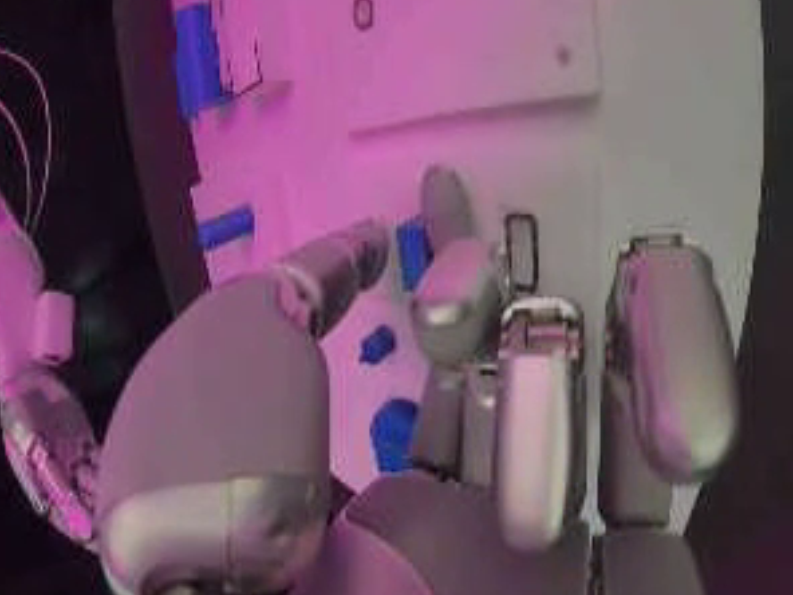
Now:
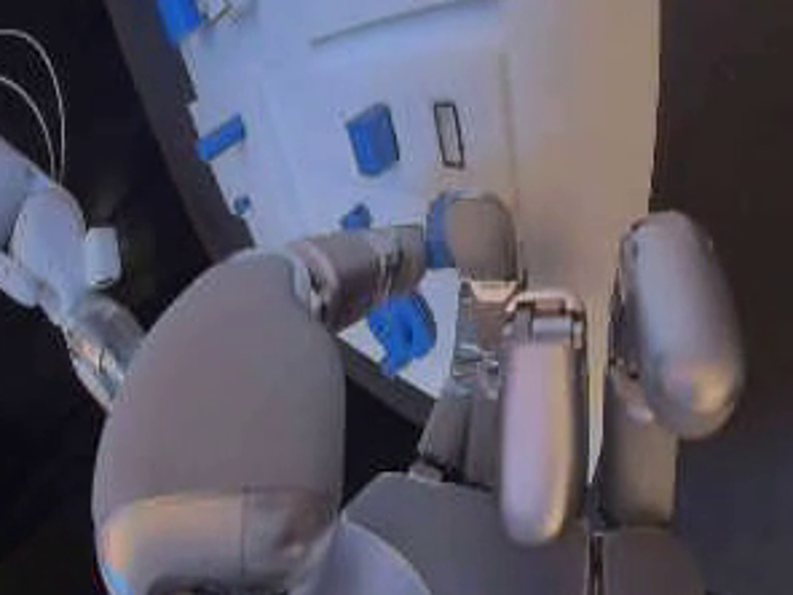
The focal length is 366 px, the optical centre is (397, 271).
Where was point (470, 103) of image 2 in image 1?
[549, 218]
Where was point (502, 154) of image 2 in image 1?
[579, 278]
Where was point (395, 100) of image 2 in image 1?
[452, 208]
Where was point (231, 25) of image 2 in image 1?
[258, 103]
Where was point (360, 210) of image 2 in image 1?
[383, 332]
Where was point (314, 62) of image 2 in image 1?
[353, 156]
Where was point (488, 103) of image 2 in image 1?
[570, 220]
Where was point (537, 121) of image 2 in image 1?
[622, 244]
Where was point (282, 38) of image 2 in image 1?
[317, 125]
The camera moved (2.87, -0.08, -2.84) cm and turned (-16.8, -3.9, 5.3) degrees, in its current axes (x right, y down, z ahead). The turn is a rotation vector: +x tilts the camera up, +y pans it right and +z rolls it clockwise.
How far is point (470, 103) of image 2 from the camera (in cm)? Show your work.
Same point in image 1: (549, 218)
Lens distortion: too large to triangulate
Estimated depth ≈ 13.5 cm
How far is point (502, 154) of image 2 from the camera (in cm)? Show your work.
Same point in image 1: (579, 278)
Lens distortion: too large to triangulate
Estimated depth ≈ 13.7 cm
